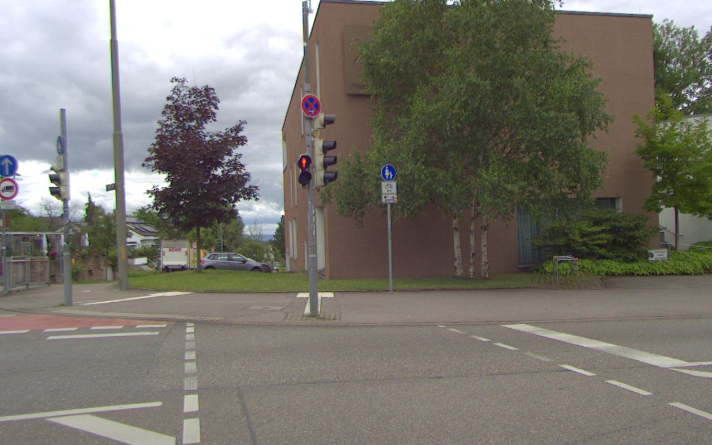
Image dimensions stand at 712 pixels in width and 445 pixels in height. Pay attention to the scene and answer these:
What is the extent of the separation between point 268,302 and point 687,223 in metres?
25.5

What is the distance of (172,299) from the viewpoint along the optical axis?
452 inches

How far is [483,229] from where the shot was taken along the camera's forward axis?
20270 millimetres

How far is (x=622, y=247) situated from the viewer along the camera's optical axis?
18938mm

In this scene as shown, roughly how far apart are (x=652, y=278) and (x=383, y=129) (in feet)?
30.9

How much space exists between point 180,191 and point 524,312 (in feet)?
48.3

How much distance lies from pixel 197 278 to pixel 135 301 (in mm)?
4767

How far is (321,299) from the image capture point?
1136 cm

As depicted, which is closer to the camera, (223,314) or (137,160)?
(223,314)

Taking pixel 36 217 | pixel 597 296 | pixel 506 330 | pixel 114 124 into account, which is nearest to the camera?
pixel 506 330

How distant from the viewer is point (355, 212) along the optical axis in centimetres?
1656

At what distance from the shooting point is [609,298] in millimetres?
11660

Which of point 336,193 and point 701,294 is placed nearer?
point 701,294

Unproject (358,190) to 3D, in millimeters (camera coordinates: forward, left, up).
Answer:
(16428, -71, 973)

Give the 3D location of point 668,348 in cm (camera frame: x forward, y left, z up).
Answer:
(673, -403, -156)

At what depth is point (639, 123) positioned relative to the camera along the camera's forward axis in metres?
19.5

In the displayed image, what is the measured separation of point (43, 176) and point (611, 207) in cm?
1840

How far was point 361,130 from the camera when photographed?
759 inches

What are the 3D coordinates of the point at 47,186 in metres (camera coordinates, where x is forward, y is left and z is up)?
(11.08, 6.75, 0.75)

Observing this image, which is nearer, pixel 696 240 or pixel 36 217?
pixel 696 240

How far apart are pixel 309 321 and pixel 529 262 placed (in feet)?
42.3

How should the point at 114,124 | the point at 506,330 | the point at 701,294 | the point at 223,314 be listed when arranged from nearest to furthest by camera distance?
the point at 506,330 → the point at 223,314 → the point at 701,294 → the point at 114,124

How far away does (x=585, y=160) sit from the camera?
13846 mm
